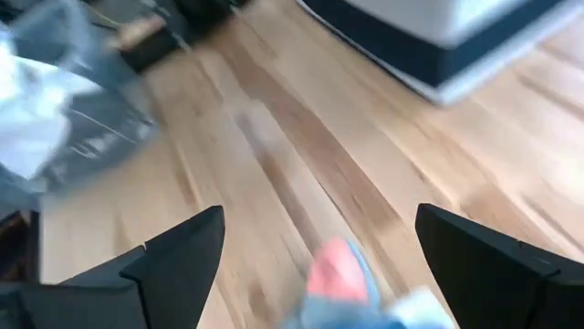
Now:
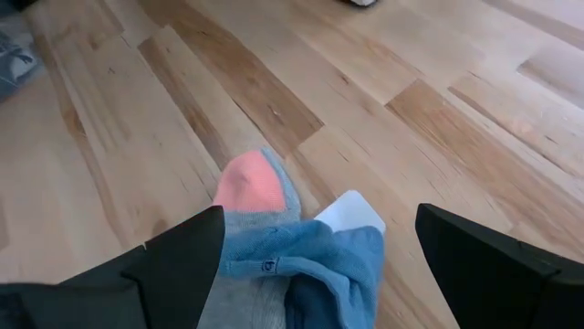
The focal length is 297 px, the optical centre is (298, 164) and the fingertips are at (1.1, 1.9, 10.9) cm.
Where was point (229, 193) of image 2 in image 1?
[321, 280]
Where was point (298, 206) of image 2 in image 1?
[377, 295]
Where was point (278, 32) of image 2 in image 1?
[359, 119]
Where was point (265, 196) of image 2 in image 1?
[350, 285]
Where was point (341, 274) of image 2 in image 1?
out of view
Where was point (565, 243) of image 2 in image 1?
out of view
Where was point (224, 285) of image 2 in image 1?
out of view
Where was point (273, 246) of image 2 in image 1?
out of view
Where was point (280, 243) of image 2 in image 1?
out of view
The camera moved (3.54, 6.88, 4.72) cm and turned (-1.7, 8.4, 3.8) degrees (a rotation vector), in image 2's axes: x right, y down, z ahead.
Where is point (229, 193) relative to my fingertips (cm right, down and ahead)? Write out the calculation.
Match in image 1: (321, 280)
Lens distortion: small
With the camera's turn undone = (321, 280) rotated by (1.7, -8.4, -3.8) degrees = (285, 269)
Disparity in y = 269 − 193 = 76 px
Pixels from centre = 269 − 164 = 105 px
Depth = (focal length × move down − pixels from centre × move ahead) ÷ disparity = (297 × 6.88 − 105 × 4.72) ÷ 76 = (2043.36 − 495.6) ÷ 76 = 1547.76 ÷ 76 = 20.4 cm
Right of the camera = (x − centre x) × depth ÷ focal length = (229 − 298) × 20.4 ÷ 297 = -4.7 cm
Down from the camera = (y − centre y) × depth ÷ focal length = (193 − 164) × 20.4 ÷ 297 = 2.0 cm
Offset = (right, down, depth) − fingertips = (-4.7, 2.0, 20.4) − (1.1, 1.9, 10.9) = (-5.8, 0.1, 9.5) cm
Between the fingers? no
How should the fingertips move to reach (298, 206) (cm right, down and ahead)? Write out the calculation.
Match in image 1: (377, 295)
Lens distortion: small
With the camera's turn undone = (377, 295) rotated by (1.7, -8.4, -3.8) degrees = (339, 277)
Disparity in y = 277 − 206 = 71 px
Pixels from centre = 277 − 164 = 113 px
Depth = (focal length × move down − pixels from centre × move ahead) ÷ disparity = (297 × 6.88 − 113 × 4.72) ÷ 71 = (2043.36 − 533.36) ÷ 71 = 1510 ÷ 71 = 21.3 cm
Right of the camera = (x − centre x) × depth ÷ focal length = (298 − 298) × 21.3 ÷ 297 = 0.0 cm
Down from the camera = (y − centre y) × depth ÷ focal length = (206 − 164) × 21.3 ÷ 297 = 3.0 cm
Offset = (right, down, depth) − fingertips = (0.0, 3.0, 21.3) − (1.1, 1.9, 10.9) = (-1.1, 1.1, 10.4) cm
Between the fingers? no
